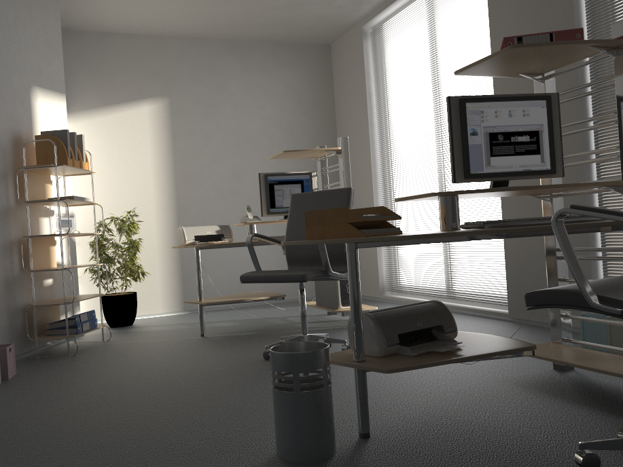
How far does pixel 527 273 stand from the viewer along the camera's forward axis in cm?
437

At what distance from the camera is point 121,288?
620cm

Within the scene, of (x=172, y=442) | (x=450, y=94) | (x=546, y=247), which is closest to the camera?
(x=172, y=442)

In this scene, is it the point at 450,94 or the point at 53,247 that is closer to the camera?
the point at 53,247

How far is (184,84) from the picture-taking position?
21.3 ft

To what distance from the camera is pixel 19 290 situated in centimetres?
437

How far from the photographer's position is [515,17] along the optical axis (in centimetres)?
433

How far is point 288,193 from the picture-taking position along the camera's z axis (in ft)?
17.0

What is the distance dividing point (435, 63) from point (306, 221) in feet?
11.6

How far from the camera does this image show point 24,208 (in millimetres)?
4518

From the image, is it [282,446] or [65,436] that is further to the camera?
[65,436]

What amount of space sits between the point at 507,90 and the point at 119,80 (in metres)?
3.92

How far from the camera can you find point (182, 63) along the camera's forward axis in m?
6.50

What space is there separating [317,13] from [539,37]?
3.93 meters

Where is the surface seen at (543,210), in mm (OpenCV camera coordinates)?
(1154, -113, 3026)

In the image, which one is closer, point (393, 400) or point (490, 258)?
point (393, 400)

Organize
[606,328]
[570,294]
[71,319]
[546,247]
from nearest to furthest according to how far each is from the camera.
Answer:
[570,294] < [546,247] < [606,328] < [71,319]

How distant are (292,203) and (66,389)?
72.9 inches

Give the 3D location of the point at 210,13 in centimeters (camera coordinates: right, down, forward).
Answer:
(-100, -216, 593)

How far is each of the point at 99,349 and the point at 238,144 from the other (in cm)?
300

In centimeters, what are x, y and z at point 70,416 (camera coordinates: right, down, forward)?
(-110, 83, 272)

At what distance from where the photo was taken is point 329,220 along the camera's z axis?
2309 mm

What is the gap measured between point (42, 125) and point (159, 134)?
1.63 meters
